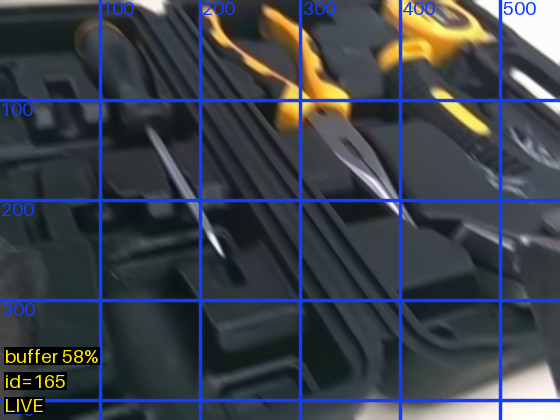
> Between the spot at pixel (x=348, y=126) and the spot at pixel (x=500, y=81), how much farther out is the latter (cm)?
4.8 cm
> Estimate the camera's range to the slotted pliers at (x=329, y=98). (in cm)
29.4 cm
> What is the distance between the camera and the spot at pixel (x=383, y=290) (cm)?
21.5 cm
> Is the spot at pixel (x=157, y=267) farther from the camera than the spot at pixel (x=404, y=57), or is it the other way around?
The spot at pixel (x=404, y=57)
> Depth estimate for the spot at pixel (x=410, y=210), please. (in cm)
25.4 cm
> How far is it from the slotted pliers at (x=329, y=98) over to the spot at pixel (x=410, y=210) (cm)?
6.8 cm
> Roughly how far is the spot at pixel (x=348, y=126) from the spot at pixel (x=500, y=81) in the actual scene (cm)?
9.6 cm
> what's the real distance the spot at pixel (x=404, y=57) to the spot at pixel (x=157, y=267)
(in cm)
17.4 cm
